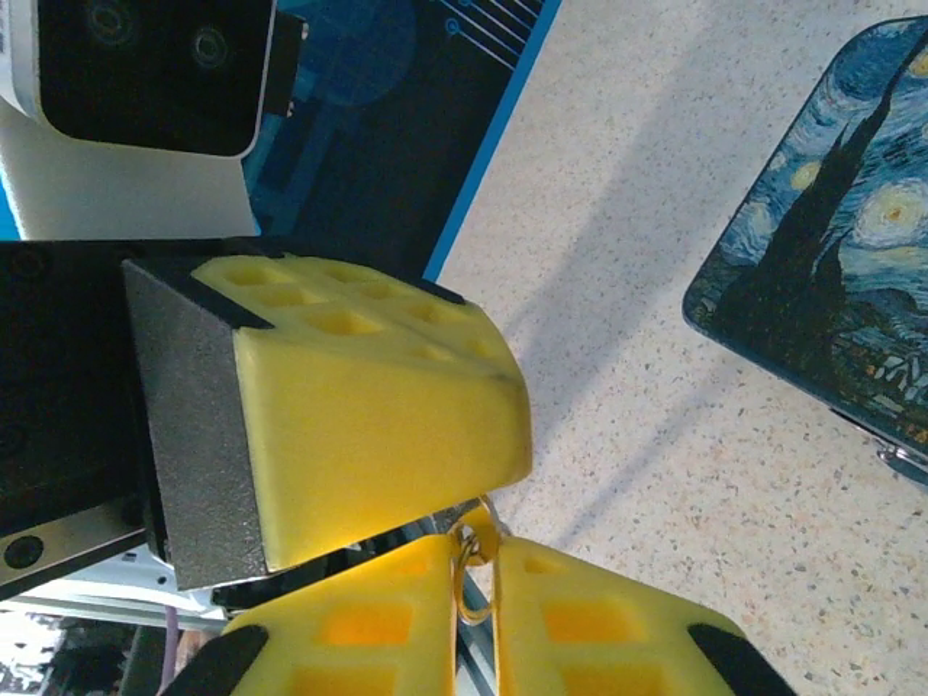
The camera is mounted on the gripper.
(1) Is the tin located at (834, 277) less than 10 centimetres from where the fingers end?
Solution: No.
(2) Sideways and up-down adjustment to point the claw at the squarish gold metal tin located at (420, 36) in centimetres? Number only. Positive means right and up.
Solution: Not in frame.
